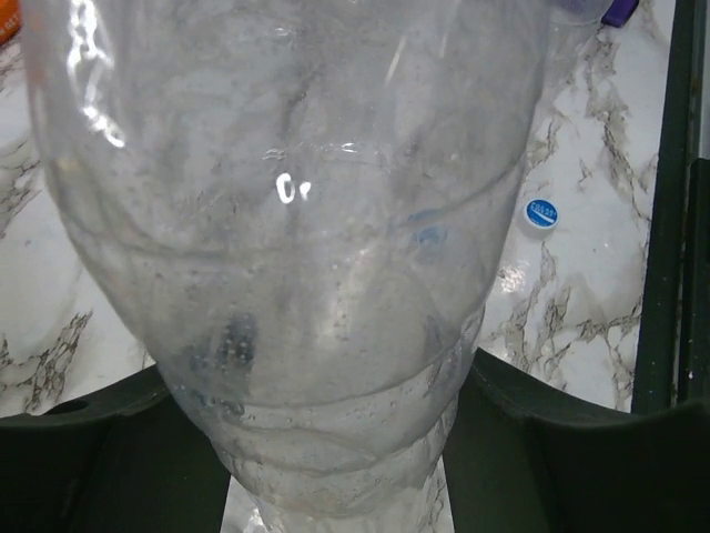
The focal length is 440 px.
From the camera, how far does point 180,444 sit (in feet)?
0.29

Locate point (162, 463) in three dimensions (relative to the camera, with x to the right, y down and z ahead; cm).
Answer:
(-3.7, 3.6, 8.1)

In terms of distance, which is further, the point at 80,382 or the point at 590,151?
the point at 590,151

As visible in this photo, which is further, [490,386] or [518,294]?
[518,294]

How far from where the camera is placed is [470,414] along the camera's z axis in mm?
96

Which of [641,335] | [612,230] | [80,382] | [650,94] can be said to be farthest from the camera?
[650,94]

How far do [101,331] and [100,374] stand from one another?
3.1 centimetres

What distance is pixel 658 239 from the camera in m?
0.36

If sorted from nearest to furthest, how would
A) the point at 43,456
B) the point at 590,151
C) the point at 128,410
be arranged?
1. the point at 43,456
2. the point at 128,410
3. the point at 590,151

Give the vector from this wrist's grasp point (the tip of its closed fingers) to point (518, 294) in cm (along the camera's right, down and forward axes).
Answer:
(12.7, -0.1, 17.7)

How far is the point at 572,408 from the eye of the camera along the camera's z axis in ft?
0.24

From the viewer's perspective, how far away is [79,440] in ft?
0.19

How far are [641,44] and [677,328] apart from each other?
1.005ft

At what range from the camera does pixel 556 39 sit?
437 mm

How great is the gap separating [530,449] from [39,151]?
0.44 meters

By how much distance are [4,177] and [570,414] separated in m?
0.44

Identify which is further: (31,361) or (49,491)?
(31,361)

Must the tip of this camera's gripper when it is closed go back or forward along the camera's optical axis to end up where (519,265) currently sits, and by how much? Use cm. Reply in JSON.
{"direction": "forward", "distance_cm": 18.7}

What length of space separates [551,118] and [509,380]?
0.38m

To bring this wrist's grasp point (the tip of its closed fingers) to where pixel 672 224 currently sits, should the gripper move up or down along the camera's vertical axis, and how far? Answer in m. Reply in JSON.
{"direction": "up", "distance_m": 0.059}

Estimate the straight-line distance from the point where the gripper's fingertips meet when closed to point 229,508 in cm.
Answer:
18.2

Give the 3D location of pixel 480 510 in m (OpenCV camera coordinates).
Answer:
(0.025, 0.049, 0.088)

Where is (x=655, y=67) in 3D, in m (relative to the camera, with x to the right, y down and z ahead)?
(0.300, -0.206, 0.433)

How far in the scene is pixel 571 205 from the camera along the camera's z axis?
1.184ft

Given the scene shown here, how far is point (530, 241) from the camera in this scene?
0.34 m

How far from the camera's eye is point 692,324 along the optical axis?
32.5 cm

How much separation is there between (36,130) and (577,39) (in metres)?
0.53
